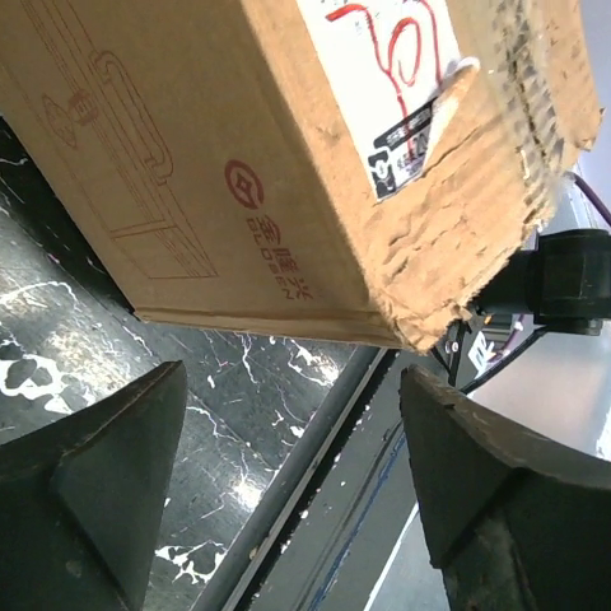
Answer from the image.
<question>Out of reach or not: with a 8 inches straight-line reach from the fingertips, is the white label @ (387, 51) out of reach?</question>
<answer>No.</answer>
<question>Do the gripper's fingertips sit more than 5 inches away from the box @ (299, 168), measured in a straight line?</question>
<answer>No.</answer>
